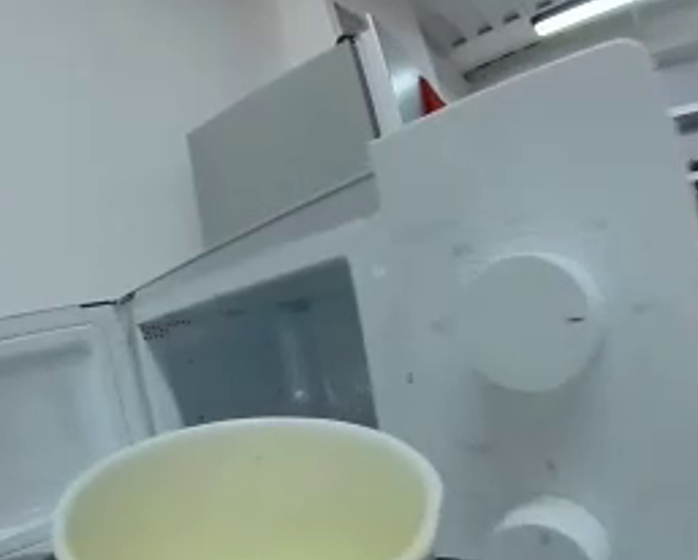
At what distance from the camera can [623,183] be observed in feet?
0.338

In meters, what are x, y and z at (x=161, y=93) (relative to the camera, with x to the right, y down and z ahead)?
(-0.513, -0.561, 1.096)

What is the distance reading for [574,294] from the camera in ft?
0.339

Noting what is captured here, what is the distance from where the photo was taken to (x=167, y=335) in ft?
1.289

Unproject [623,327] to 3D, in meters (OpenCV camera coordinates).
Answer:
(0.075, 0.010, 0.106)

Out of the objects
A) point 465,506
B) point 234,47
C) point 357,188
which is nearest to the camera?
point 465,506

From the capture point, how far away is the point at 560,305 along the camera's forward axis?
0.105 metres

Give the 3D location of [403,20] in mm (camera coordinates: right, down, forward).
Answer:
(316, -1338, 2067)

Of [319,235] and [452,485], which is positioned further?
[319,235]

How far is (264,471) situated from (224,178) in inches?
37.09

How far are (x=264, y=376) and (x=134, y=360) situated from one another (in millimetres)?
179

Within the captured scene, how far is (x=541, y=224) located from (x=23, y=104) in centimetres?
112.4

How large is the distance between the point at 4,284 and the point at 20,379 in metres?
0.576

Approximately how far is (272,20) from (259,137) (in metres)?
1.026

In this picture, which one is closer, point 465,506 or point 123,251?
point 465,506

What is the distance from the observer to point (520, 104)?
0.118m

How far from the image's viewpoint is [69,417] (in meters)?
0.312

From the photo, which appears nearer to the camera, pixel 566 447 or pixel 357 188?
pixel 566 447

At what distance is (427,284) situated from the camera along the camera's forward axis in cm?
14.3

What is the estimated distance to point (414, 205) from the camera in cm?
14.4

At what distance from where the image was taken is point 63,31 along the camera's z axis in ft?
2.944

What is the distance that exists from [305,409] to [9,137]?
35.51 inches

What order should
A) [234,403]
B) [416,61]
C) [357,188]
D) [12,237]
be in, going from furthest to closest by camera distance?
1. [416,61]
2. [12,237]
3. [234,403]
4. [357,188]
